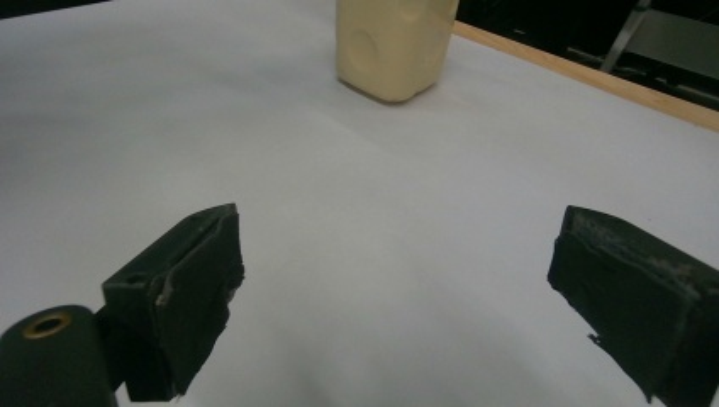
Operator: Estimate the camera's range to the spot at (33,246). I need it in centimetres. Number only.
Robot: 20.2
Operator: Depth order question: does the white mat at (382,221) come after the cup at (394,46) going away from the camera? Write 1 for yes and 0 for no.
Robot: 0
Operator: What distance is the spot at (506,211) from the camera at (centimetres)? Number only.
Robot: 24.2
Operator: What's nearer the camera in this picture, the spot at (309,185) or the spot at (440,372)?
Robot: spot at (440,372)
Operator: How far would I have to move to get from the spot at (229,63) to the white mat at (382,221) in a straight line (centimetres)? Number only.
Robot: 24.2
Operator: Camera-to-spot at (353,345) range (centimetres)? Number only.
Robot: 17.5
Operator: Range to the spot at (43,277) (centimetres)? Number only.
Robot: 18.9
